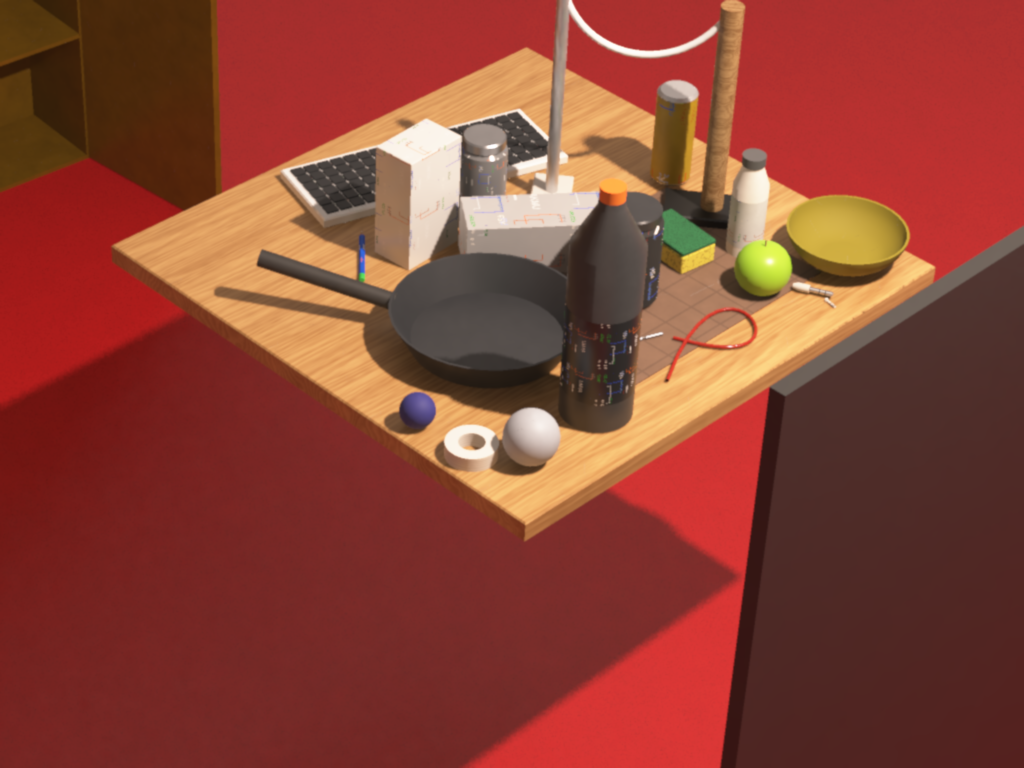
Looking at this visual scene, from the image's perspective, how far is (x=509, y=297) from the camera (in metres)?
3.266

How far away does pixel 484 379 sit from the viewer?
3.101m

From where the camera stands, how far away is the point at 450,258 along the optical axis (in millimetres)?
3257

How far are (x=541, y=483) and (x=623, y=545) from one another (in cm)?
113.6

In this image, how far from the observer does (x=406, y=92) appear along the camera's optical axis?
5150 mm

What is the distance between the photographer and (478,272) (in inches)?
128.66

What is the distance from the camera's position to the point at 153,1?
14.999 ft

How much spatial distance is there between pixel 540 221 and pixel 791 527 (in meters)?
0.748

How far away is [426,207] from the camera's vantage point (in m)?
3.281

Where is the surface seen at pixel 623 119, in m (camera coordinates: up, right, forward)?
(0.360, 0.152, 3.619)

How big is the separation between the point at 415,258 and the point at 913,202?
183.4cm

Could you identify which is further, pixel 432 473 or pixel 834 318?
pixel 834 318

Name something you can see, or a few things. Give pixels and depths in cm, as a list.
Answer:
- can (674, 133): 343.4 cm
- ball (417, 410): 303.2 cm

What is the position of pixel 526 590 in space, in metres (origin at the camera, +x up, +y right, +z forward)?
(-0.312, 0.022, 4.019)

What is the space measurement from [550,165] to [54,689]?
108.1 centimetres

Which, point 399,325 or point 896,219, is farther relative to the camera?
point 896,219

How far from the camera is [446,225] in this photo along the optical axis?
333.3 cm
